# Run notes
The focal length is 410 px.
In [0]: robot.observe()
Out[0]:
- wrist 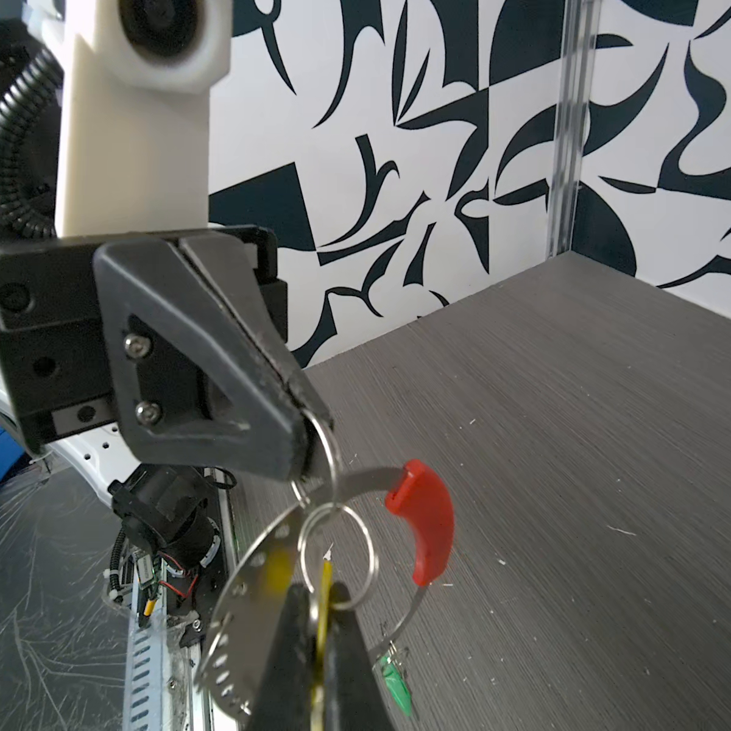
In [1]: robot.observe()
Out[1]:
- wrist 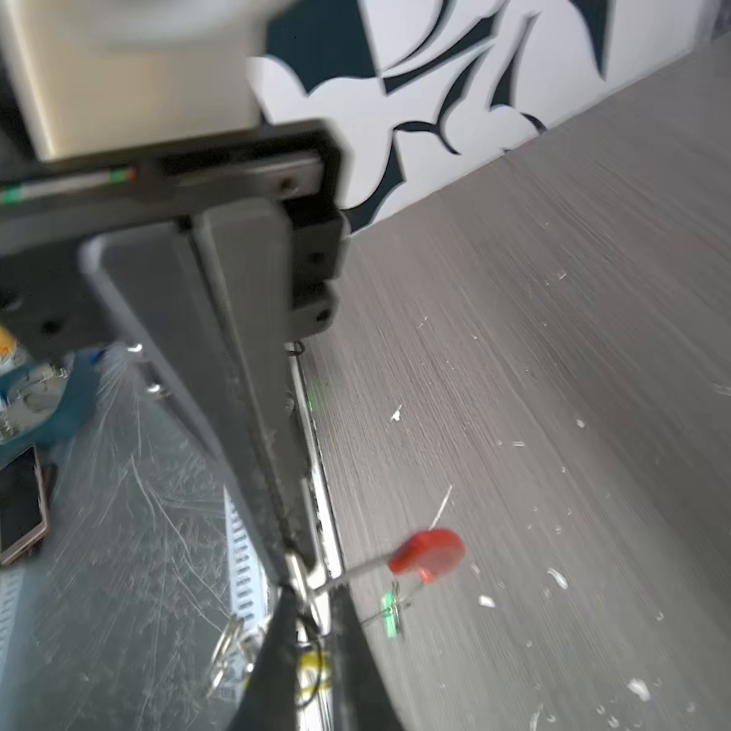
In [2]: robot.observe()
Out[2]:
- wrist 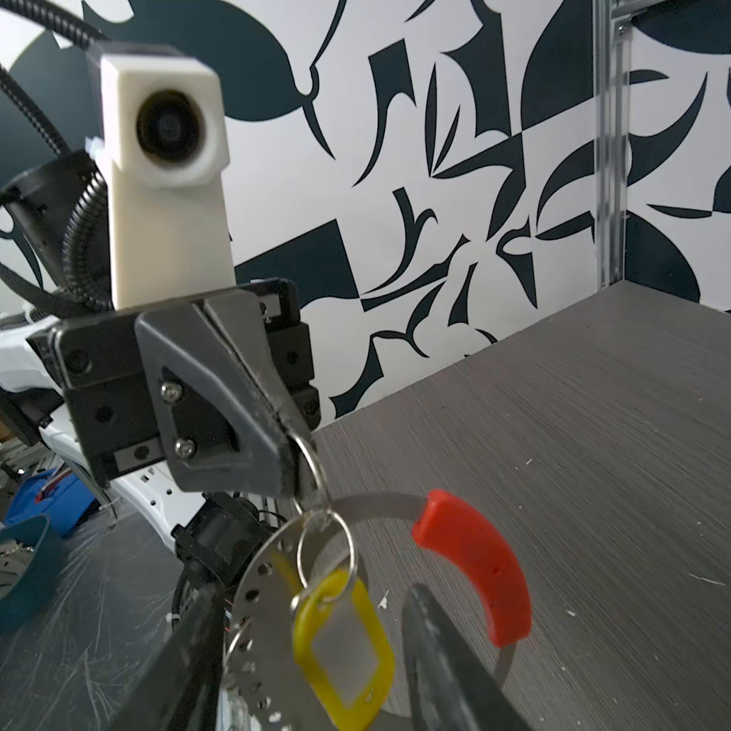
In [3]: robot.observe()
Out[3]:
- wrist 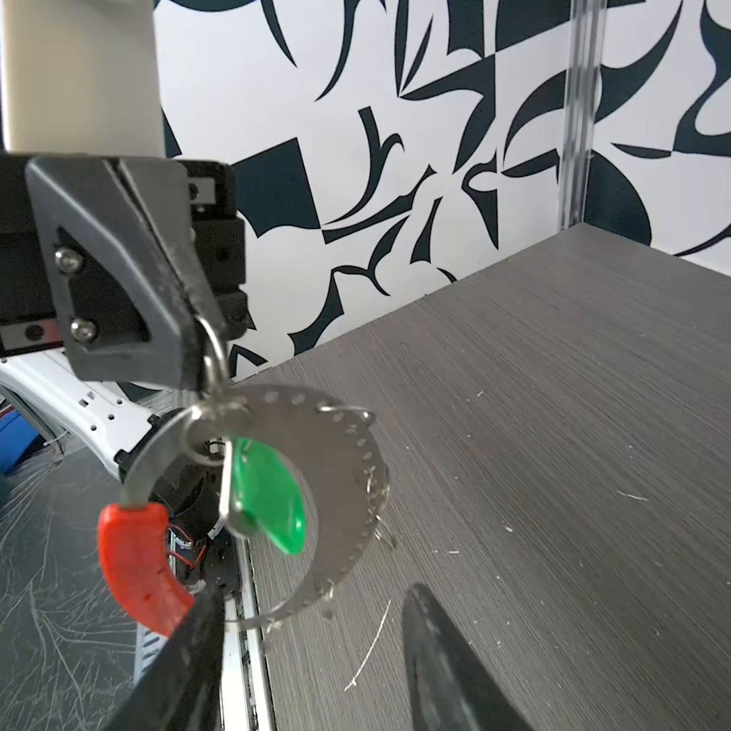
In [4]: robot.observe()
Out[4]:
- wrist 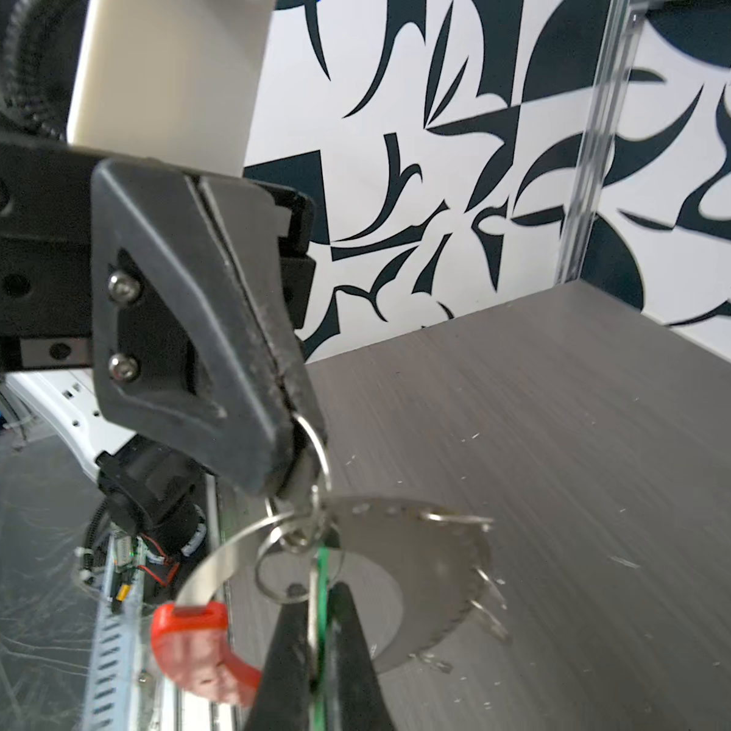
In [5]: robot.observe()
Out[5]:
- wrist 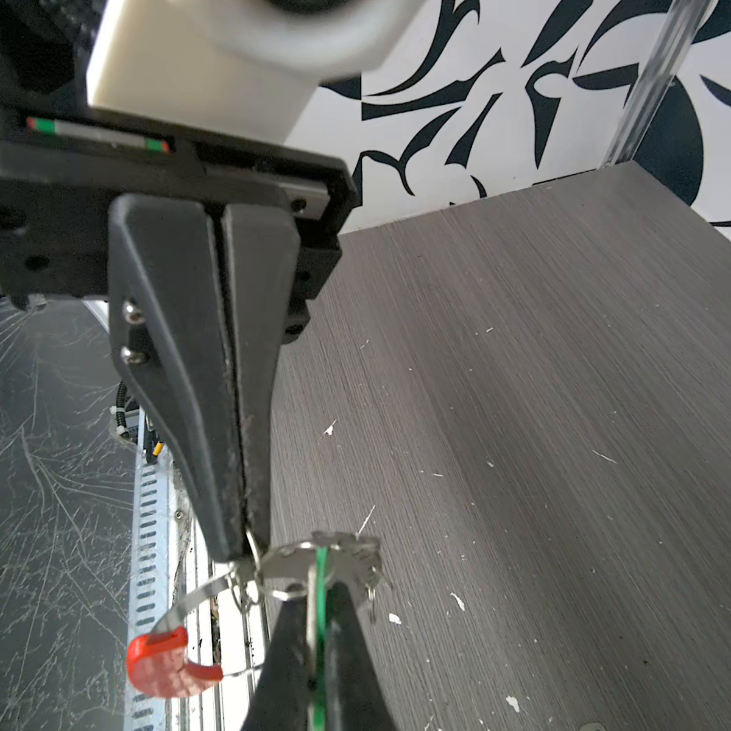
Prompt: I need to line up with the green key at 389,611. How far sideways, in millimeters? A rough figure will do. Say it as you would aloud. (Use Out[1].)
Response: seventy millimetres right

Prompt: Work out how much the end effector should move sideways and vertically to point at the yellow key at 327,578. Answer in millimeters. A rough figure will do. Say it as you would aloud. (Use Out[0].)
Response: four millimetres right and six millimetres up

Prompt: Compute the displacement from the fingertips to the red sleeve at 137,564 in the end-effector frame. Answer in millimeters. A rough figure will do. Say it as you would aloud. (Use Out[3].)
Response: forty-two millimetres left, four millimetres up and seven millimetres forward

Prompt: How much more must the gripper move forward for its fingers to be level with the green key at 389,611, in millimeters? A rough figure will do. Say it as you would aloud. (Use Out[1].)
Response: one hundred seventy-nine millimetres

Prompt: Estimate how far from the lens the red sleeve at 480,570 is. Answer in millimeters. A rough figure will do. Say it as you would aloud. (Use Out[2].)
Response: one hundred twenty-one millimetres

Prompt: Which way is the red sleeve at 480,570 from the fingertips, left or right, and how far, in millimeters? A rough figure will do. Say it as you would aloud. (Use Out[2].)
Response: fifty millimetres right

